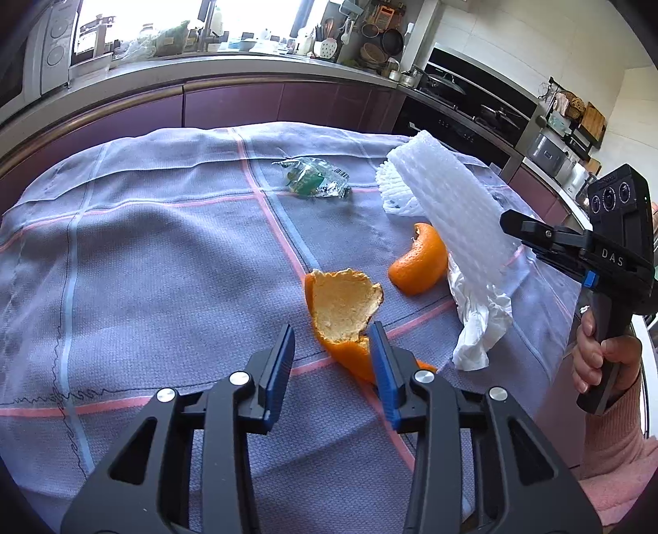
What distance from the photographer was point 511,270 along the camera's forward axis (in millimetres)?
257

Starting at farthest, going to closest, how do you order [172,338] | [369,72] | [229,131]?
[369,72]
[229,131]
[172,338]

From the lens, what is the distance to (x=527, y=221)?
14.2 centimetres

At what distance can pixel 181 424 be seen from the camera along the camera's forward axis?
57mm

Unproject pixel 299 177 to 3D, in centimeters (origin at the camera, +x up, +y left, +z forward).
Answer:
(8.0, 3.0, 22.2)

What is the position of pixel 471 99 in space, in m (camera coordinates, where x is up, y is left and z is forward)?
(1.177, -0.994, 1.301)

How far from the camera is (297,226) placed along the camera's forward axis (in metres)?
0.20

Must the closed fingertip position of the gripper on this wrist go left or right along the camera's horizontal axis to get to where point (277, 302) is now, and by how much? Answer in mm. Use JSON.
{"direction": "left", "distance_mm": 32}

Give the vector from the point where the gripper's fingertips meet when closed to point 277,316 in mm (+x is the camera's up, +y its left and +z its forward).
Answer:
(5, 31, 10)

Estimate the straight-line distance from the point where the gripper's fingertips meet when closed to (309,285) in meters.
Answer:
0.03

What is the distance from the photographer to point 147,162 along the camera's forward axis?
184 millimetres

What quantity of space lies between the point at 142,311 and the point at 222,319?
0.05 m

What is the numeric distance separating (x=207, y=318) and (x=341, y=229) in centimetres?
12.9

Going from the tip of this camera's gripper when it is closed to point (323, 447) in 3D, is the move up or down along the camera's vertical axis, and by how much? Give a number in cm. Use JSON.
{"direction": "down", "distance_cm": 5.3}

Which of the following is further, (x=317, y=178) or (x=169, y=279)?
(x=317, y=178)

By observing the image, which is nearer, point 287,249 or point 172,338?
point 172,338

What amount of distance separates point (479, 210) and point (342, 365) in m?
0.13

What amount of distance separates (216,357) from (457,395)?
111 mm

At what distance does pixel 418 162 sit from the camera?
12.7cm

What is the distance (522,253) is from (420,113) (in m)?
1.40

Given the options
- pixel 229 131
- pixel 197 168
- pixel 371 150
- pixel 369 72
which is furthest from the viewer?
pixel 369 72

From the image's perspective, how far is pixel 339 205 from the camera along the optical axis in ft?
0.77

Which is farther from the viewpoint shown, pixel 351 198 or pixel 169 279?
pixel 351 198

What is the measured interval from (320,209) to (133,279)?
0.531 feet

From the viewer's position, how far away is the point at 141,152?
186mm

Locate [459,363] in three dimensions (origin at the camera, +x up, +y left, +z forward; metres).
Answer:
(-0.067, -0.087, 0.147)

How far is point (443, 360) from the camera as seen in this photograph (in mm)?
151
